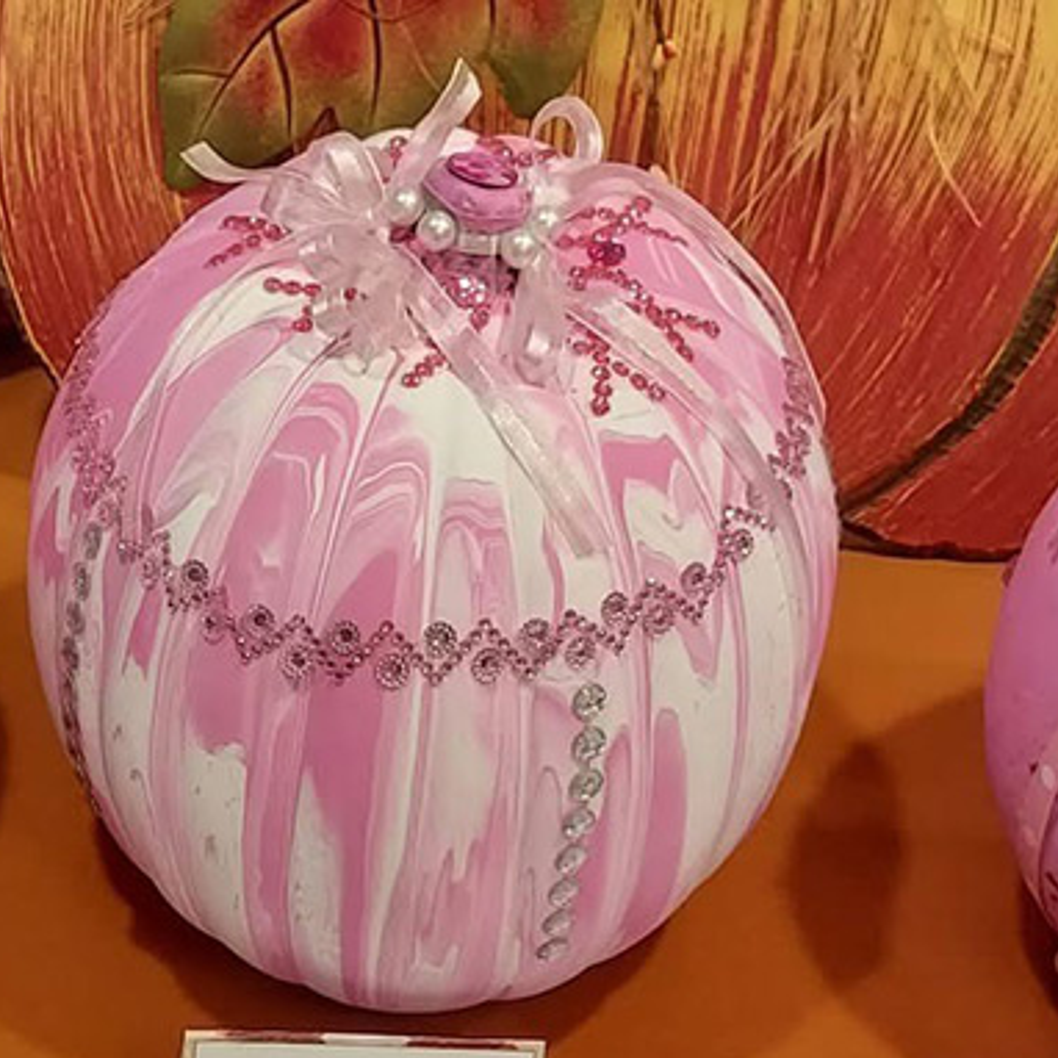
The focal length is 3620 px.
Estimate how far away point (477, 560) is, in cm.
92.1
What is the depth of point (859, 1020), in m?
1.064
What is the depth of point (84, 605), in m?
0.977
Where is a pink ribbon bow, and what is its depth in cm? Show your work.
Pixel: (541, 308)
Endpoints: (192, 148), (801, 535)
Size in pixels = √((801 - 192)² + (535 - 148)²) = 722 px
True size ≈ 18.9 cm
Distance = focal length · true size / size in pixels = 3620 · 18.9 / 722 = 94.8 cm
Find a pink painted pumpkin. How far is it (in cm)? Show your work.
Pixel: (430, 560)
Endpoints: (355, 1001), (505, 145)
Size in pixels = √((505 - 355)² + (1001 - 145)²) = 869 px
True size ≈ 22.8 cm
Distance = focal length · true size / size in pixels = 3620 · 22.8 / 869 = 95.0 cm
